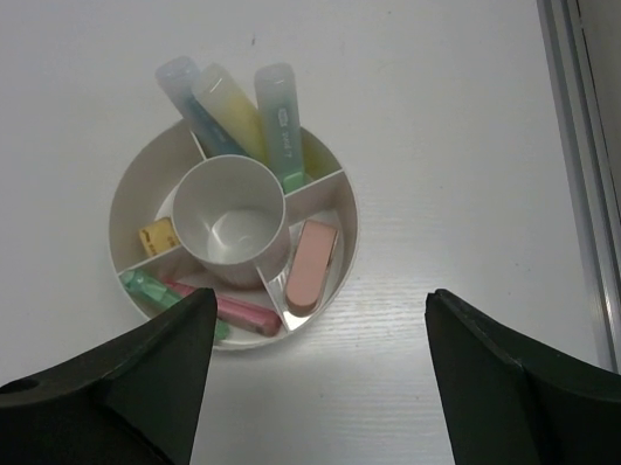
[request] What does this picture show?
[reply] It shows a view past two black gripper fingers of a round divided container filled with small pastel-colored items on a white surface.
[request] So how far away from us is the spot @ (x=145, y=186) in this picture in mm?
[reply] Roughly 300 mm
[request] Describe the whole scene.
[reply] A round white organizer sits on a pale, smooth surface, holding small colorful items such as translucent sticks and blocks around an empty central cup. Two dark gripper fingers reach in from the bottom of the view. A metal strip runs along the right side.
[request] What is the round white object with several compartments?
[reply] It is a divided organizer with a cup-like section in the middle.
